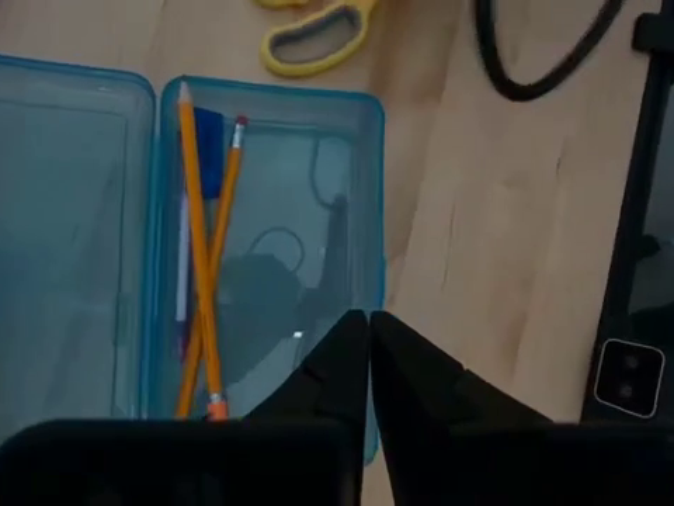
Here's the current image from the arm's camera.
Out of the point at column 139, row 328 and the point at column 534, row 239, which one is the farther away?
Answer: the point at column 534, row 239
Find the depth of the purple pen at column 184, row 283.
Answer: 10.4 inches
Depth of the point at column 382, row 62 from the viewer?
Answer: 11.6 inches
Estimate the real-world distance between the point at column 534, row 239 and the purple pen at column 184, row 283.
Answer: 9.0 inches
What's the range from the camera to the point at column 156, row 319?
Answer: 10.3 inches
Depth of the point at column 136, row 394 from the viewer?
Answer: 10.1 inches
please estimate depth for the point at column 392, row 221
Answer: 11.5 inches
